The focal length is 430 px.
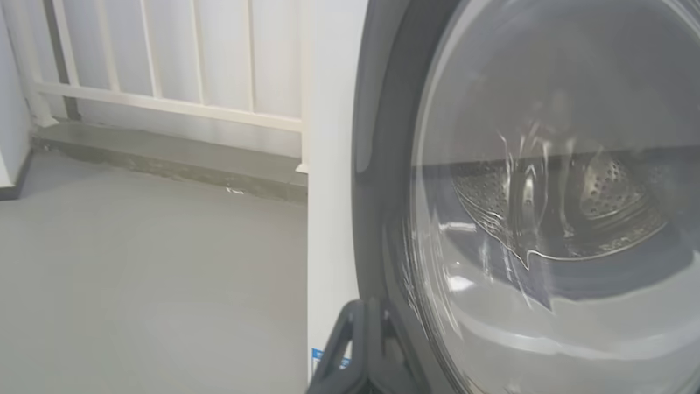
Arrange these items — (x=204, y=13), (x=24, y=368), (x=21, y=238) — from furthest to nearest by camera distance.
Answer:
(x=204, y=13)
(x=21, y=238)
(x=24, y=368)

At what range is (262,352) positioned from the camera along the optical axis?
76.0 centimetres

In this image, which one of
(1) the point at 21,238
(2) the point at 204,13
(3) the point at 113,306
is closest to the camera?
(3) the point at 113,306

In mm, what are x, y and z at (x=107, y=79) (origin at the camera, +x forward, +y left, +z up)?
(1521, 805, 388)

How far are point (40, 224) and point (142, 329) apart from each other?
1.867 feet

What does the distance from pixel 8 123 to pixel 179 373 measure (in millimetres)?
1073

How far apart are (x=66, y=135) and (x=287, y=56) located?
895 mm

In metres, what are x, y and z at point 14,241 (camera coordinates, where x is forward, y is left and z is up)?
(1.072, 0.805, -0.107)

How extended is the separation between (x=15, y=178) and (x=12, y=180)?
59 millimetres

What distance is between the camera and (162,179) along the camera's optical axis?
1492 millimetres

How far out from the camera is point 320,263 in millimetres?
536

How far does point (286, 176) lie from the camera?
1383 millimetres

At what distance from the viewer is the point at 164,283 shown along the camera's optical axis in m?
0.94

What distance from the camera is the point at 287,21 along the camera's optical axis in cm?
122.7

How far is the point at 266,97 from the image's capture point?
1339 mm

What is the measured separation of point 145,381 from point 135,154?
0.96 meters

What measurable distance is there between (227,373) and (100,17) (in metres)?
1.25

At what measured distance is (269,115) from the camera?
136.0 centimetres

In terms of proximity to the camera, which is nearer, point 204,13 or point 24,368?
point 24,368

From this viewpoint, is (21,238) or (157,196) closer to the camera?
(21,238)

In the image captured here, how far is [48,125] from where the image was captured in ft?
5.49

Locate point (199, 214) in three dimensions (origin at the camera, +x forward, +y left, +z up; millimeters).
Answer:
(1259, 423, -55)
